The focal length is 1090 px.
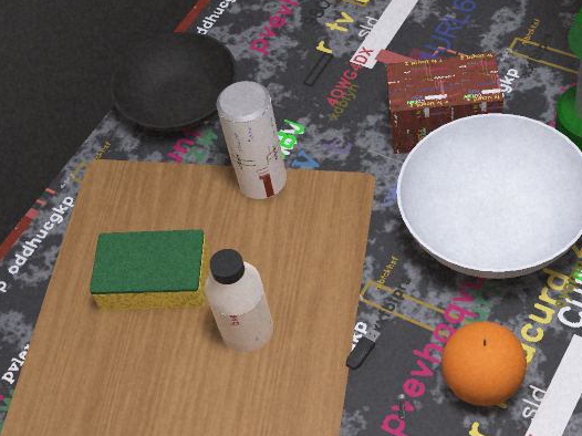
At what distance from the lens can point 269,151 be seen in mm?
1102

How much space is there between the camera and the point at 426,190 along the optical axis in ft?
3.648

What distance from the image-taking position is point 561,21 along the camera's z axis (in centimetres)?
125.7

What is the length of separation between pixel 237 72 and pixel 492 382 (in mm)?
512

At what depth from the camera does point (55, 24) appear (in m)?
1.431

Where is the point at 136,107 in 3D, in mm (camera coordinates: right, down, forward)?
(-175, -124, 1244)

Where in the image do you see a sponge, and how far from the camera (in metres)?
[151, 270], 1.080 metres

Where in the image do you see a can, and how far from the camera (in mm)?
(252, 138), 1076 mm

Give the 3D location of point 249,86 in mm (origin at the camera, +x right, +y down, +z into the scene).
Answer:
(-41, -128, 1075)

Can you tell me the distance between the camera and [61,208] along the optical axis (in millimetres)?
1190

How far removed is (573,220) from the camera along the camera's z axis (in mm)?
1062

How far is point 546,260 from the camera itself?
1.000 meters

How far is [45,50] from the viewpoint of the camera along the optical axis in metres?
1.431

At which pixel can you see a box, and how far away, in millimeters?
(439, 94), 1123 millimeters
